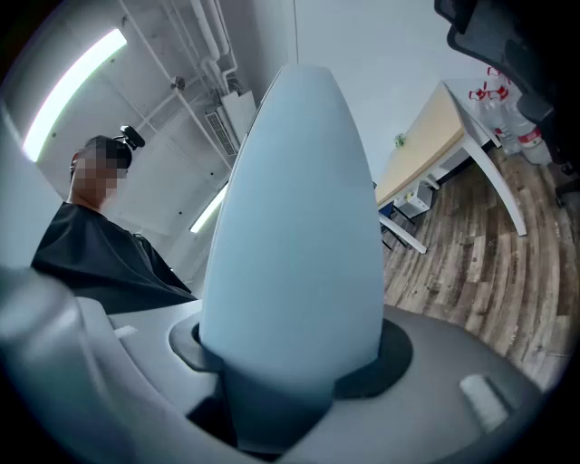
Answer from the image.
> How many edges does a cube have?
Twelve edges
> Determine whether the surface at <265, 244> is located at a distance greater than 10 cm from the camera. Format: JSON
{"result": false}
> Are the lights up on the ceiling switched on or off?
Switched on
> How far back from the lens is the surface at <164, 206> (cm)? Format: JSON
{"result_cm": 233.3}
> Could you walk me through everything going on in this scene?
A smooth, pale blue-grey tapered shape rises through the middle of a wide fisheye view, with grey parts around its base. On the left, a person in dark clothing with a blurred face wears something on their head beneath bright ceiling lights and exposed pipes. On the right, a table with a light wood top and white legs stands on a wood-look floor, near some clear bottles with red tops.
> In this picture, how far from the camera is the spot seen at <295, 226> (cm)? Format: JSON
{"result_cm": 6.8}
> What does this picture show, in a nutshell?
It is a fisheye view of a room with a large pale tapered shape in front, a person on the left and a table on the right.
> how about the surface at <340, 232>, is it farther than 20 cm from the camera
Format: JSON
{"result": false}
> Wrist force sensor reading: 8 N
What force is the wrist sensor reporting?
The wrist sensor is reporting 8 N.
